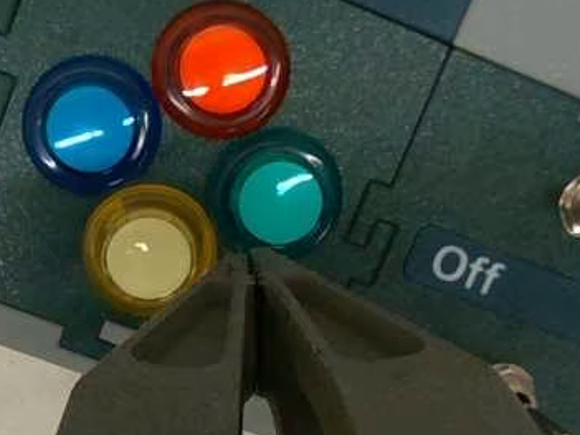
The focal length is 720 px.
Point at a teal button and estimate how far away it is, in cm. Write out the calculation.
Position in the image: (280, 192)
Opposite edges: (237, 203), (323, 203)
Apparent span = 323 - 237 = 86 px
Actual span: about 2.0 cm
Depth = focal length * actual span / apparent span = 720 * 2.0 / 86 = 16.7 cm
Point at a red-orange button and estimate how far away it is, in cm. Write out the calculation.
Position in the image: (222, 70)
Opposite edges: (179, 69), (268, 69)
Apparent span = 268 - 179 = 89 px
Actual span: about 2.0 cm
Depth = focal length * actual span / apparent span = 720 * 2.0 / 89 = 16.2 cm
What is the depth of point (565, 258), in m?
0.182
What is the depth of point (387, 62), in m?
0.173
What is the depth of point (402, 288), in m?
0.181
